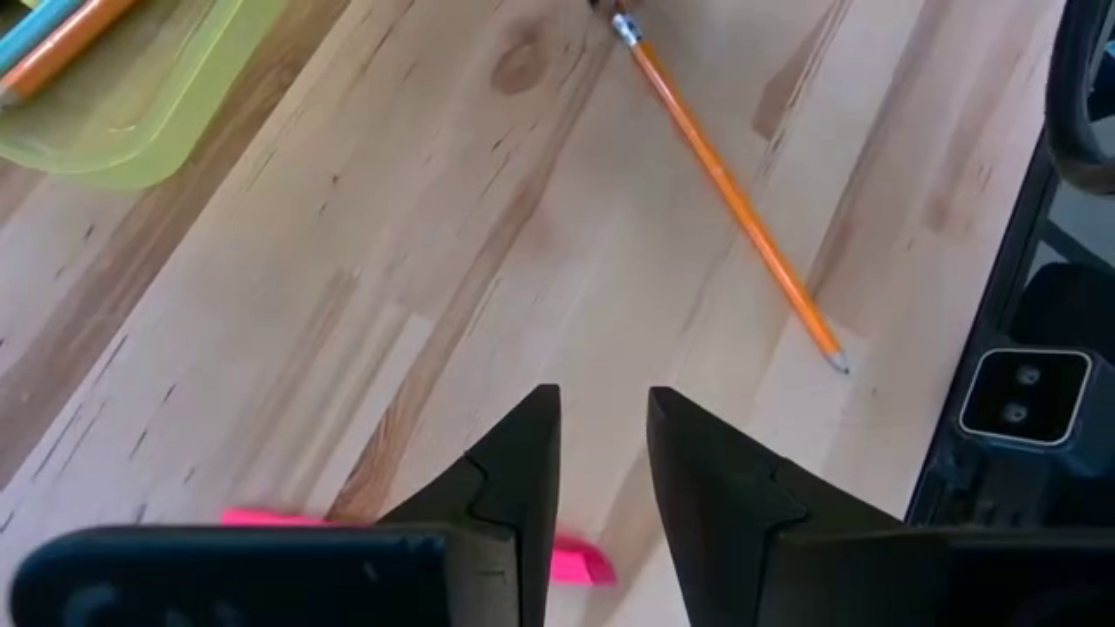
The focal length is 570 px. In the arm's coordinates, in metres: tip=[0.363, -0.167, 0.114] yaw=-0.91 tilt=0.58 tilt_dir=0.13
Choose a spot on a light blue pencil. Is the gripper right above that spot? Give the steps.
Light blue pencil: at (37, 32)
Where the gripper would land: (499, 410)
Offset right in the picture: about -0.149 m
Offset up in the picture: about 0.117 m
Picture right, in the arm's axes = (cos(yaw), sin(yaw)) = (cos(-0.91), sin(-0.91)) = (0.614, -0.790)
Picture up, in the arm's axes = (-sin(yaw), cos(yaw)) = (0.790, 0.614)
Move = offset right * picture right + offset up * picture up = -0.149 * (0.614, -0.790) + 0.117 * (0.790, 0.614) = (0.001, 0.190) m
Target = tip + move = (0.363, -0.167) + (0.001, 0.190) = (0.364, 0.023) m
Distance to move = sqrt(0.001^2 + 0.190^2) = 0.190 m
Lined up (within 0.02 m)? 0.190 >= 0.02, so no
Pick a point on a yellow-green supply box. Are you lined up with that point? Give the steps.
Yellow-green supply box: at (110, 129)
Where the gripper would land: (499, 410)
Offset right in the picture: about -0.133 m
Offset up in the picture: about 0.093 m
Picture right, in the arm's axes = (cos(yaw), sin(yaw)) = (cos(-0.91), sin(-0.91)) = (0.614, -0.790)
Picture up, in the arm's axes = (-sin(yaw), cos(yaw)) = (0.790, 0.614)
Move = offset right * picture right + offset up * picture up = -0.133 * (0.614, -0.790) + 0.093 * (0.790, 0.614) = (-0.008, 0.162) m
Target = tip + move = (0.363, -0.167) + (-0.008, 0.162) = (0.355, -0.005) m
Distance to move = sqrt((-0.008)^2 + 0.162^2) = 0.162 m
Lined up (within 0.02 m)? 0.162 >= 0.02, so no
